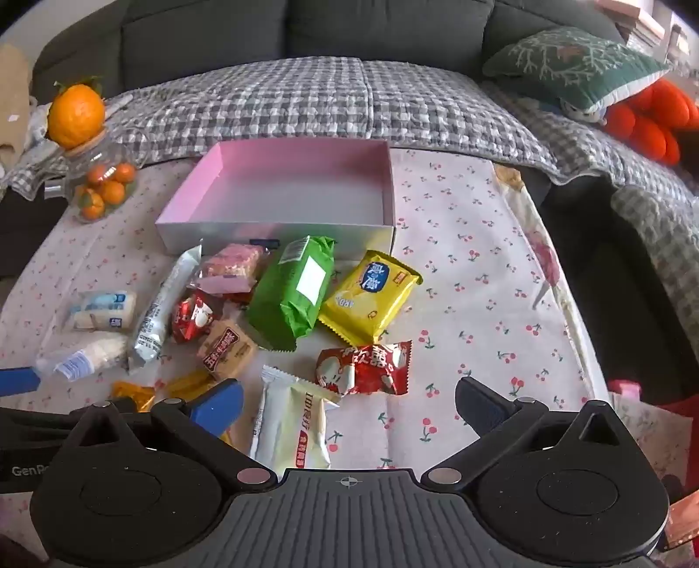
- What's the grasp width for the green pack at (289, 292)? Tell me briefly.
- Close to 2.0 inches.
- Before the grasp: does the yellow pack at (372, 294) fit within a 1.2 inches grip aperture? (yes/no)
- no
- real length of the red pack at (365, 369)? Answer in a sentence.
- That's around 2.6 inches.
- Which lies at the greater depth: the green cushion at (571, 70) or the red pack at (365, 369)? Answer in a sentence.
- My answer is the green cushion.
